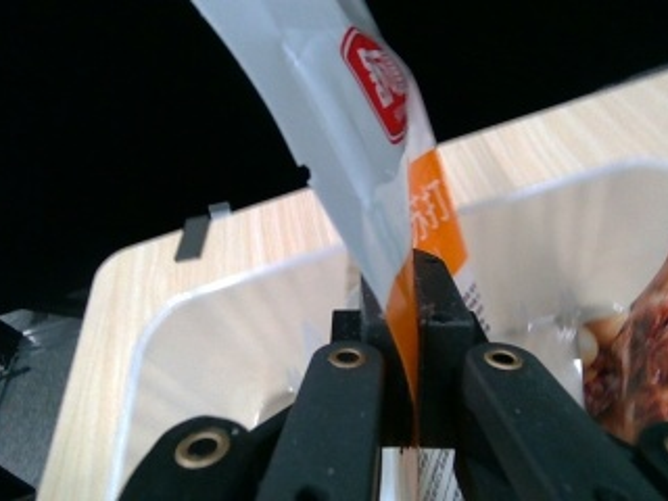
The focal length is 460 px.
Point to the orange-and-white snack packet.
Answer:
[385, 157]

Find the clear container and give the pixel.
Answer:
[226, 337]

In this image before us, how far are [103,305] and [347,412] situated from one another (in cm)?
34.1

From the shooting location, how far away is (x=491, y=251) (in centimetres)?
20.6

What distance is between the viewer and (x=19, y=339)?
1280mm

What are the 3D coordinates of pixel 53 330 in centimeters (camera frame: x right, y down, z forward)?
(-78.7, 22.6, 129.9)

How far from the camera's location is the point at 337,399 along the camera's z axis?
0.062 metres

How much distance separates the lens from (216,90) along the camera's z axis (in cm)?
78.0

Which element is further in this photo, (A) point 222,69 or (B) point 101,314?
(A) point 222,69

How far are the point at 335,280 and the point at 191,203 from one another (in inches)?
32.06

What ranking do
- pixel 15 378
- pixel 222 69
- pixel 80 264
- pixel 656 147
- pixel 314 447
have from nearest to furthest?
pixel 314 447, pixel 656 147, pixel 222 69, pixel 80 264, pixel 15 378

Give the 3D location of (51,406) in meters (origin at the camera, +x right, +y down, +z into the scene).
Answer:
(-0.696, 0.384, 1.140)

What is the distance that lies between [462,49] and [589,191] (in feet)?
2.384

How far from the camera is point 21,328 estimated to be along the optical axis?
1315mm

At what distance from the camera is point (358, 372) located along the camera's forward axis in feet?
0.225

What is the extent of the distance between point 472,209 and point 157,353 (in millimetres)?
146

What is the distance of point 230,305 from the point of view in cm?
20.8

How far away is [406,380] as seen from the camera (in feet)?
0.255

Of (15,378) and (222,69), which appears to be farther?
(15,378)
